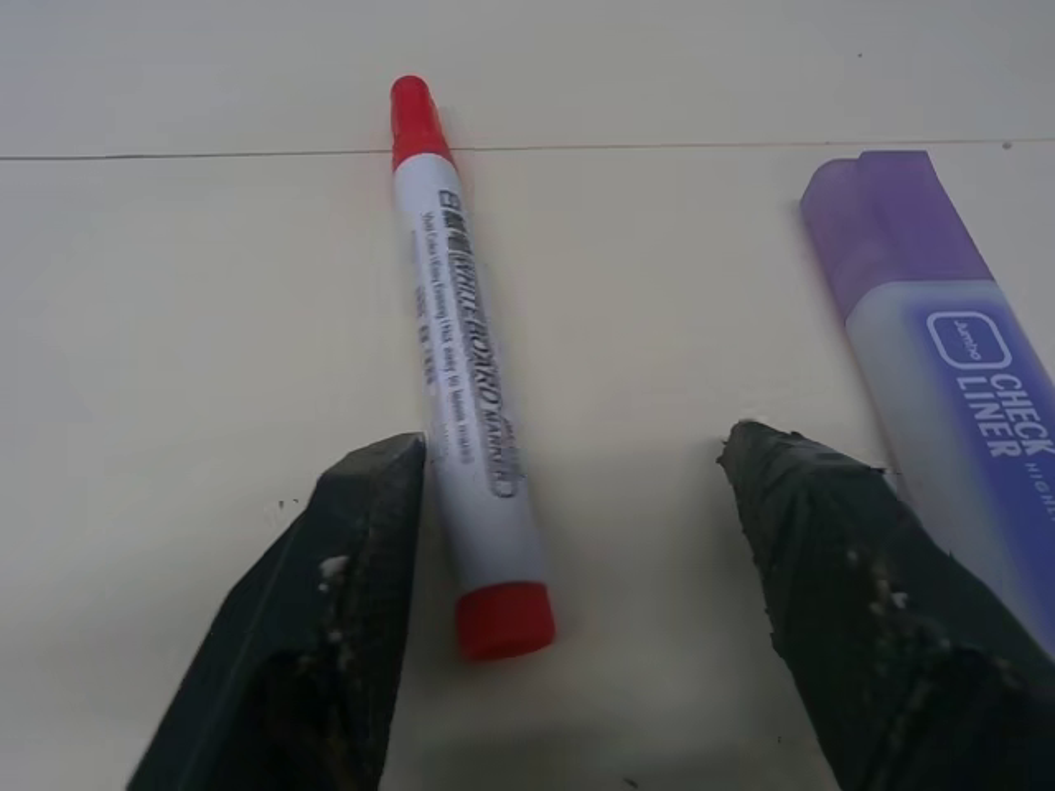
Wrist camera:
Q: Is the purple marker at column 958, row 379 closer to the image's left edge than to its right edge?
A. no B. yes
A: A
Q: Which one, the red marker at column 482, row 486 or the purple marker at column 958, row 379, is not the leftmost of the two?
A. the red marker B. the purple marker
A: B
